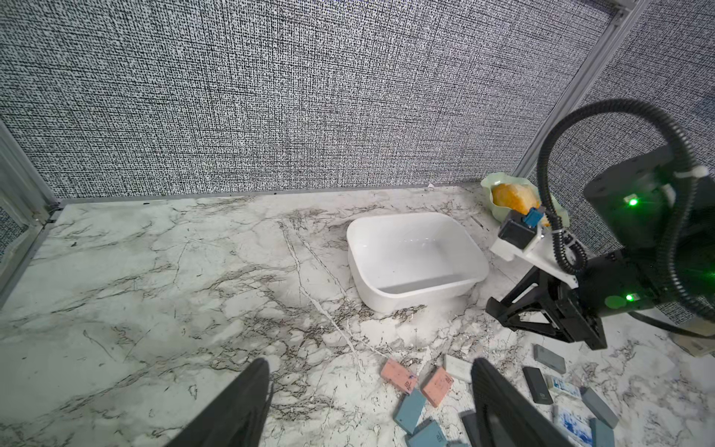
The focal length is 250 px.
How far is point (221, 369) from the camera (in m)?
0.30
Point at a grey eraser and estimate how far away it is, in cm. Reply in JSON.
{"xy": [547, 357], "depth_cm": 40.5}
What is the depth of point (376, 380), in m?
0.33
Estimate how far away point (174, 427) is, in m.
0.26
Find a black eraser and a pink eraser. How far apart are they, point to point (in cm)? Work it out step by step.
Black eraser: pixel (532, 373), depth ≈ 37.5 cm
Pink eraser: pixel (396, 373), depth ≈ 33.6 cm
Offset in the image plane ≈ 21.1 cm
Depth offset = 37.5 - 33.6 = 3.9 cm
Straight-line distance = √(offset in the image plane² + depth offset²) = √(21.1² + 3.9²) = 21.5 cm
